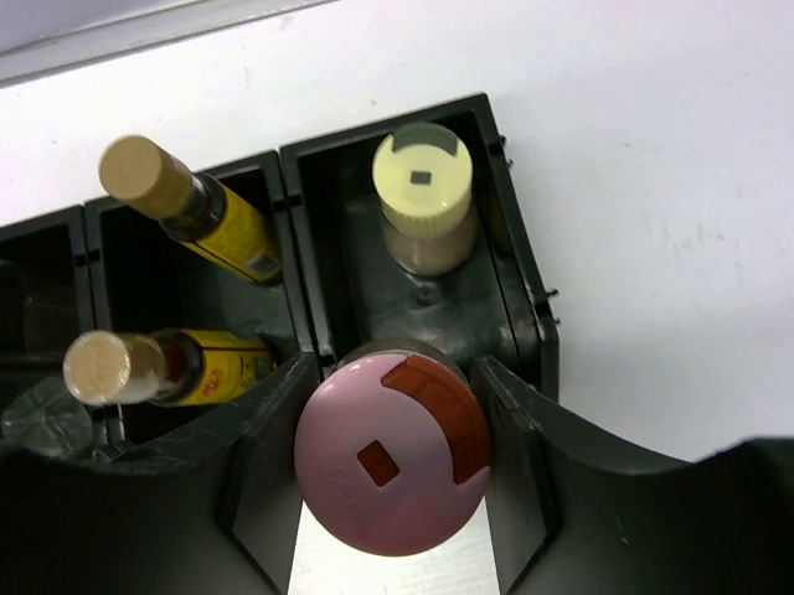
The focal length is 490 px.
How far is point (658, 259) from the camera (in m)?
0.317
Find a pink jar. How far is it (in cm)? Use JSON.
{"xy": [391, 476], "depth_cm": 11.3}
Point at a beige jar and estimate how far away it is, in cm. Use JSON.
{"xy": [422, 186], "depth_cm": 22.9}
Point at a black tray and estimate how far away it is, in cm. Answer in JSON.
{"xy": [527, 311], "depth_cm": 25.7}
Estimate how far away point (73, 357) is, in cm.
18.6
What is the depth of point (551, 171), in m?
0.335
